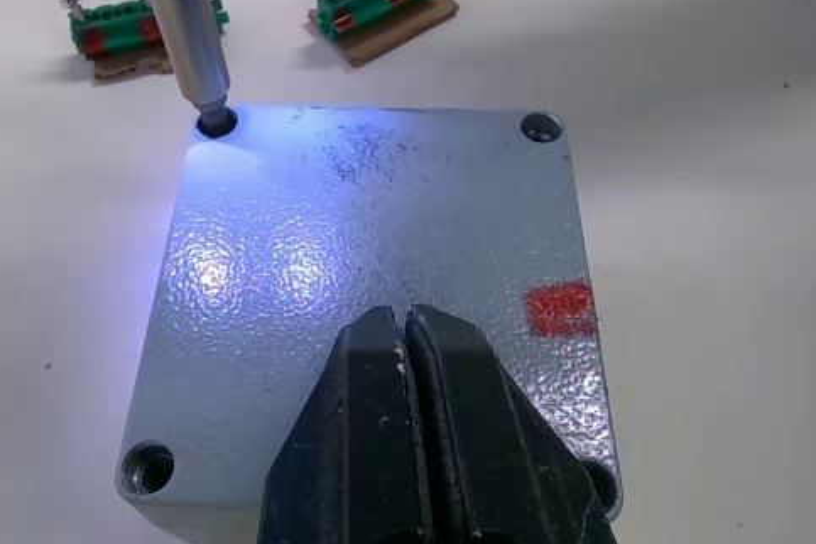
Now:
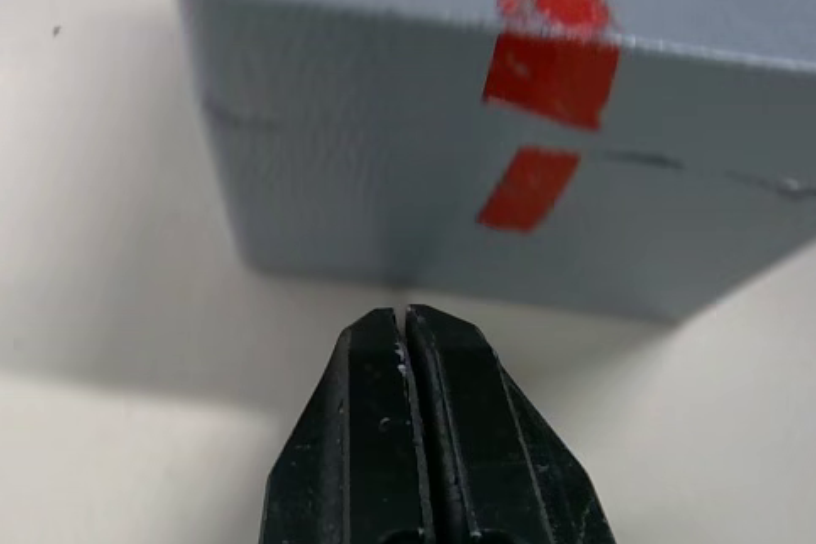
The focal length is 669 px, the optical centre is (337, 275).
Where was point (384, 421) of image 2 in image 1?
on the gripper
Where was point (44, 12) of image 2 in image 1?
[33, 348]
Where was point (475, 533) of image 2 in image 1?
on the gripper
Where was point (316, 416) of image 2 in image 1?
on the gripper
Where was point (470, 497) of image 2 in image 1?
on the gripper
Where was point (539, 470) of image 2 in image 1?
on the gripper
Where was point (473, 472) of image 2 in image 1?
on the gripper
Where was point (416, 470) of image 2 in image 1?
on the gripper
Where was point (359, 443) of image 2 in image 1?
on the gripper
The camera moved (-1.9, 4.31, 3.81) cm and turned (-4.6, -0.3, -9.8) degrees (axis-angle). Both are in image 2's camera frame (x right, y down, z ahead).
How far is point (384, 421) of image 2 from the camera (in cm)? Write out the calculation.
Match in image 1: it moves with the camera, so can't triangulate
Depth by eye: about 6.8 cm
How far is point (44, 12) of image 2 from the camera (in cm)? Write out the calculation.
Match in image 1: (33, 348)
Lens distortion: small
Without the rotation = (33, 348) rotated by (4.6, 0.3, 9.8) degrees = (35, 242)
Shift in y = 242 - 12 = 230 px
Pixels from centre = 242 - 275 = -33 px
Depth = (focal length * move down - pixels from centre * move ahead) / shift = (669 * 4.31 - (-33) * 3.81) / 230 = (2883.39 - (-125.73)) / 230 = 3009.12 / 230 = 13.1 cm
